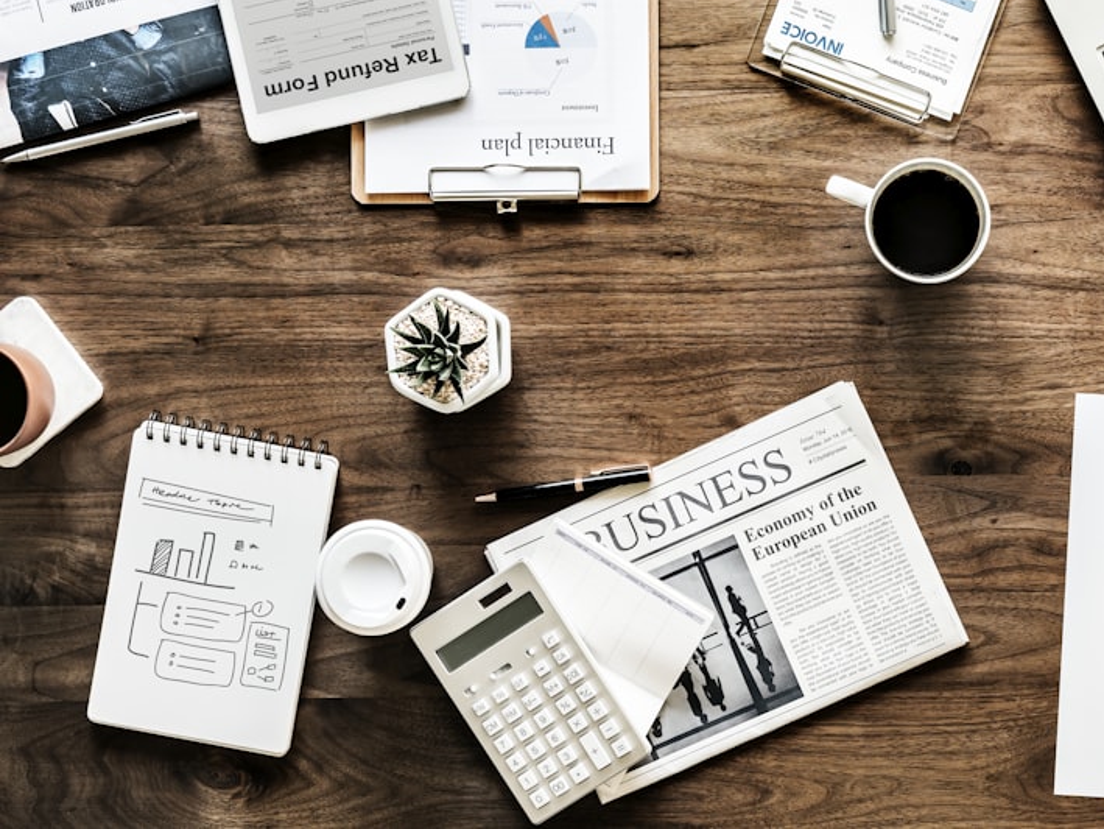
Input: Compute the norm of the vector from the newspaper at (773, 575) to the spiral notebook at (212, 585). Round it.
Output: 0.4 m
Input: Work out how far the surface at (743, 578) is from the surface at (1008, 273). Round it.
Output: Roughly 0.3 m.
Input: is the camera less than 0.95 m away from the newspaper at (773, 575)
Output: No.
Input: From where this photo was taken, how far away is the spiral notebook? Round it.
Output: Somewhere near 1.3 m.
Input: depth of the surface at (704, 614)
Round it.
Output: Looks like 1.2 m.
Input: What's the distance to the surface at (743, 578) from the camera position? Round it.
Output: 1.2 m or so.
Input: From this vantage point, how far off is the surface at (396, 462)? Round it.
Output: 1.3 m from the camera.
